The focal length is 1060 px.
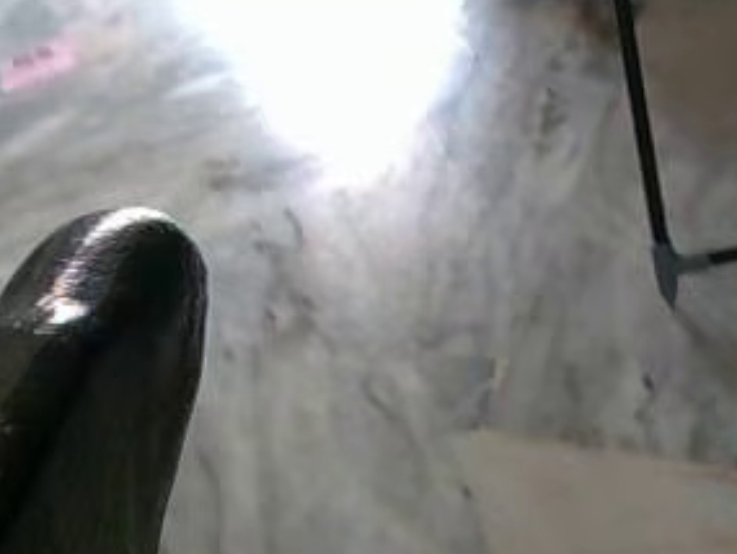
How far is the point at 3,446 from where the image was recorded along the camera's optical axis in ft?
0.22

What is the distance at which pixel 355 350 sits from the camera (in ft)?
3.80

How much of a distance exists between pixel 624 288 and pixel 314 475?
386 millimetres

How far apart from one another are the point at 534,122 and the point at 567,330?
0.39m

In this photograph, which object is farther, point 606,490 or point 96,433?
point 606,490

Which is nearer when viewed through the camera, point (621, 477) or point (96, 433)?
point (96, 433)

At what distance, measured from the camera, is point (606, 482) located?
3.135 ft

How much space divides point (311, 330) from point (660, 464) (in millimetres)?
425

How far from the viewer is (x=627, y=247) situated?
46.33 inches

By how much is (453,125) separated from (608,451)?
23.37 inches

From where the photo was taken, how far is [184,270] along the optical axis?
0.311 ft

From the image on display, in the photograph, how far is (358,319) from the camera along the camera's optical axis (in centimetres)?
119.1

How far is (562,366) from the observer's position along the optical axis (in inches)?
42.19

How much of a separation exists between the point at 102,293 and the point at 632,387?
3.267 feet

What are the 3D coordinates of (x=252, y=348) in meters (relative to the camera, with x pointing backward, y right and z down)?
(-1.199, -0.127, 0.078)

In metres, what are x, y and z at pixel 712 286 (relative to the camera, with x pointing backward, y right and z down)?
(-1.098, 0.370, 0.010)

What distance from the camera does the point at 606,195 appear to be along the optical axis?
124.8cm

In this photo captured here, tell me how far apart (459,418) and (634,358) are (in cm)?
18.9

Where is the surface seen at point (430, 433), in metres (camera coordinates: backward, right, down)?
(-1.047, 0.063, 0.153)

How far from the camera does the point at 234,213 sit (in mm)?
1396
